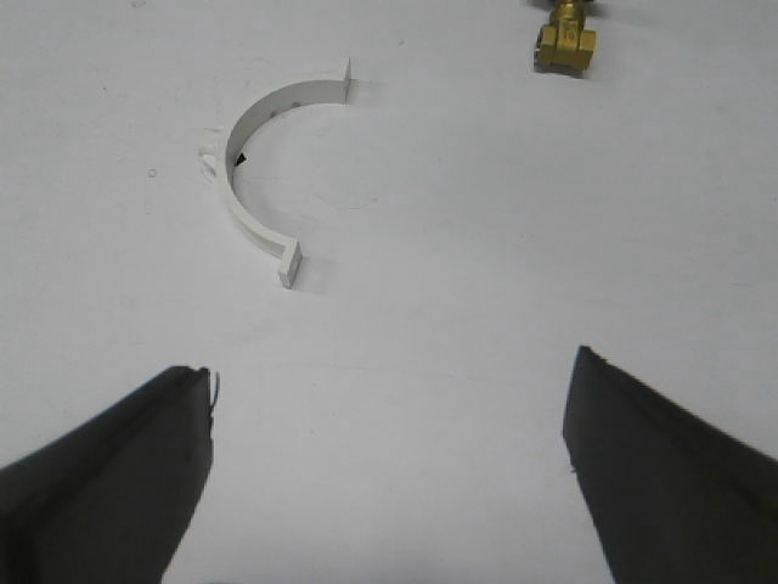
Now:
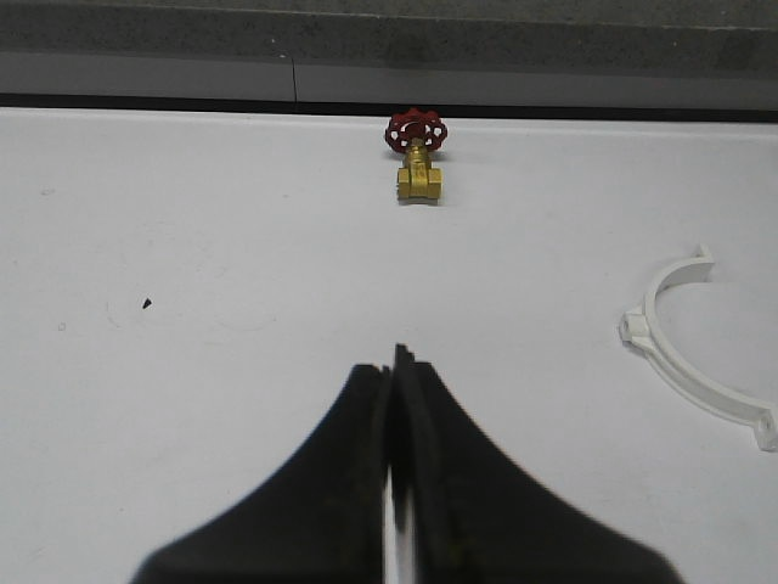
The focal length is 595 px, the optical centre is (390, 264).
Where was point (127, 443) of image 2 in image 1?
[214, 315]
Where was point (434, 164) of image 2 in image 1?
[588, 23]
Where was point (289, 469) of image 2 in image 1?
on the gripper
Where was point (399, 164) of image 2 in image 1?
[544, 17]
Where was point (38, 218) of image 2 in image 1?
[127, 35]
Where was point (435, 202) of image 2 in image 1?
[580, 74]
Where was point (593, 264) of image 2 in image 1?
[761, 185]
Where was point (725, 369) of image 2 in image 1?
out of view
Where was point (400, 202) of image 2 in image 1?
[537, 68]
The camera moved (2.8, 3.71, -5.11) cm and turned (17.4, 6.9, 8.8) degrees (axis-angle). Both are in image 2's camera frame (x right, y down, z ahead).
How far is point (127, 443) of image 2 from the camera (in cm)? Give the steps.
Same point in image 1: (214, 315)
Lens distortion: small
Corrected for the turn = (214, 315) rotated by (-17.4, -6.9, -8.8) degrees = (140, 552)
Shift in y = 552 - 443 = 109 px
Pixels from centre = 552 - 264 = 288 px
Depth = (focal length * move down - pixels from centre * move ahead) / shift = (595 * 3.71 - 288 * (-5.11)) / 109 = (2207.45 - (-1471.68)) / 109 = 3679.13 / 109 = 33.8 cm
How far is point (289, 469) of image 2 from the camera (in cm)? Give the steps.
Same point in image 1: it moves with the camera, so can't triangulate
Depth ~ 7.9 cm
